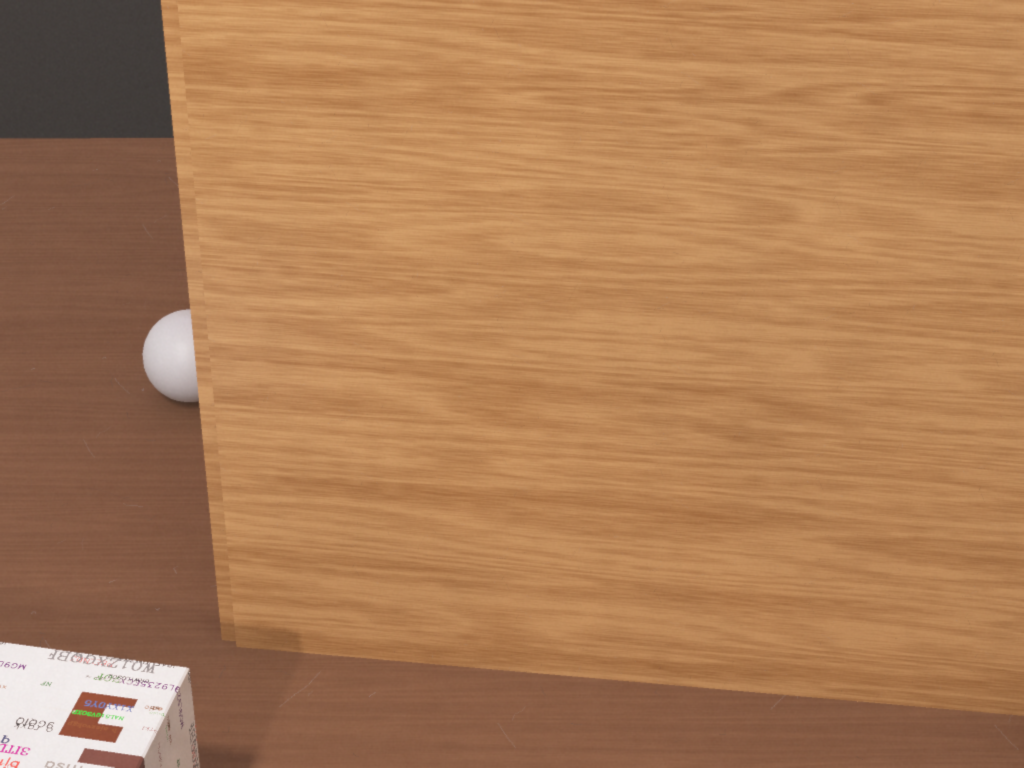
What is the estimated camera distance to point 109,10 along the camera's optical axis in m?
3.12

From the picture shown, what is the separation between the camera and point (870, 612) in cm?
102.1

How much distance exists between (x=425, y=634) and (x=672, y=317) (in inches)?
7.29

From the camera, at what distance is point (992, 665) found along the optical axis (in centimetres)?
102.6

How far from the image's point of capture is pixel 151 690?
94.3 centimetres

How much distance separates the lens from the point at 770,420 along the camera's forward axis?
0.98 m

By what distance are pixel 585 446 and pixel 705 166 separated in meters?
0.13

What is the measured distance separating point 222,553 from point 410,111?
22.3 cm

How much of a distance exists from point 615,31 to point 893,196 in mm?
113

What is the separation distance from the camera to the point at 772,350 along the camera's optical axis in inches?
37.85

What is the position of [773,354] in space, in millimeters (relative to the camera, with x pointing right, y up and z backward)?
(95, 11, -962)

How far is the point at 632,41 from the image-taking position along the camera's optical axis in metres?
0.90

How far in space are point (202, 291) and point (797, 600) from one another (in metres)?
0.26

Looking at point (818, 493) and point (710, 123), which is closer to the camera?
point (710, 123)

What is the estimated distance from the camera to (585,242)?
948mm

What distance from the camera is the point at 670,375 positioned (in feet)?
3.20

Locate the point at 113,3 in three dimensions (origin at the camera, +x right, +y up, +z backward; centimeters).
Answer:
(-47.3, 45.2, -313.4)

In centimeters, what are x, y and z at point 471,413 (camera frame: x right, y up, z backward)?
(-1.5, -1.1, -99.7)

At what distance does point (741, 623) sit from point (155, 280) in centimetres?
41.9

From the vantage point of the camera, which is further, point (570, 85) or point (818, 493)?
point (818, 493)
